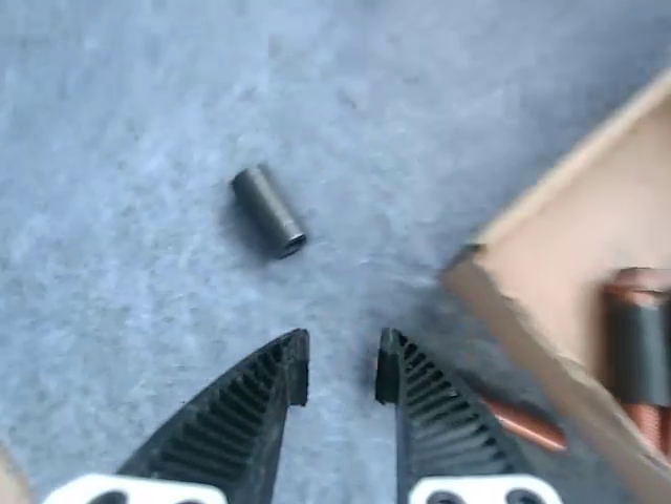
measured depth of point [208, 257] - 19 cm.
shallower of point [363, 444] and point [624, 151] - Point [363, 444].
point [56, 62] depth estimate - 21 cm.
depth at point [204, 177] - 20 cm.
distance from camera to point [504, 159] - 21 cm.
